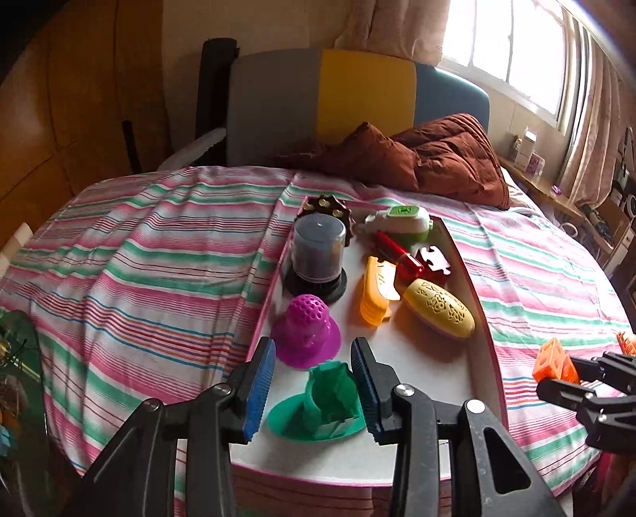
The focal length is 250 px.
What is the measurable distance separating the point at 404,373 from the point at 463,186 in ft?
1.354

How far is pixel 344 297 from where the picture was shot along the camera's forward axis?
228 mm

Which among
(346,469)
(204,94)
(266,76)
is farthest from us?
(204,94)

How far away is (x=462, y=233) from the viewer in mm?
340

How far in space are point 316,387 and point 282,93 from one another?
1.002 metres

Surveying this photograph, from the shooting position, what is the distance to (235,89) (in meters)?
0.743

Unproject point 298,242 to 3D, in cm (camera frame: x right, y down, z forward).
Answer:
(-1.1, -2.8, 19.3)

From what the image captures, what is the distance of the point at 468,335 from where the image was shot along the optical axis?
17.7cm

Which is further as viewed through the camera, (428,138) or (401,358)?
(428,138)

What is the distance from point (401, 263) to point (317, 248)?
3.80 inches

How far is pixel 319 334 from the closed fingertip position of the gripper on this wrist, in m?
0.039

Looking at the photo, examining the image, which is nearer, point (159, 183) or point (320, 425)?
point (320, 425)

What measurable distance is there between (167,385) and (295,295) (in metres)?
0.141

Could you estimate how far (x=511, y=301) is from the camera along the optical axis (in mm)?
241

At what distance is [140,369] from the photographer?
16.5 centimetres

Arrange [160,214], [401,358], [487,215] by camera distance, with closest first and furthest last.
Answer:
1. [401,358]
2. [160,214]
3. [487,215]

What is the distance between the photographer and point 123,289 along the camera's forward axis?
0.223m

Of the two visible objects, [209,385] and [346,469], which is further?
[209,385]

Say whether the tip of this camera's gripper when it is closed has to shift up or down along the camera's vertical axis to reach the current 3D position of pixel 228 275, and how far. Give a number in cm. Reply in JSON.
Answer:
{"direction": "up", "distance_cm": 3.8}

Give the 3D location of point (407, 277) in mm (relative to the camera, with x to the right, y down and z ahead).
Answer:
(93, 0, 228)

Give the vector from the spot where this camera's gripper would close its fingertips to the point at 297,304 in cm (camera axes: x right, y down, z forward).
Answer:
(-1.0, -1.7, 3.4)

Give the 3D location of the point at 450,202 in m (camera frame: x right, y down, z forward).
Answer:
(0.272, -0.148, 0.411)

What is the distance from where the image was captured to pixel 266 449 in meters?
0.131

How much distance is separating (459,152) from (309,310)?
0.572 metres

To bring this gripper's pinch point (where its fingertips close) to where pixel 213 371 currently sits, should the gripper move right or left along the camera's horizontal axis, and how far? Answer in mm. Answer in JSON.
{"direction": "left", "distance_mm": 74}

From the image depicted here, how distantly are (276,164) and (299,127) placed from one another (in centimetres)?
47.6

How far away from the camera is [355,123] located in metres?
0.794
